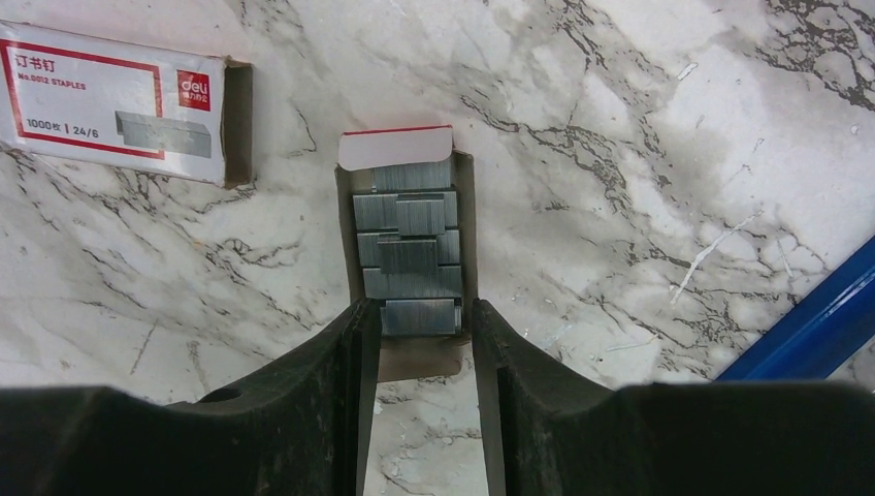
If the gripper were to line up with the red-and-white box at x=117, y=103, would it shift left or right? Answer in JSON. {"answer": "left"}
Estimate how much forward motion is left before the fingertips come level with the red-and-white box at x=117, y=103. (Unit: m) Answer in JSON. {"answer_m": 0.034}
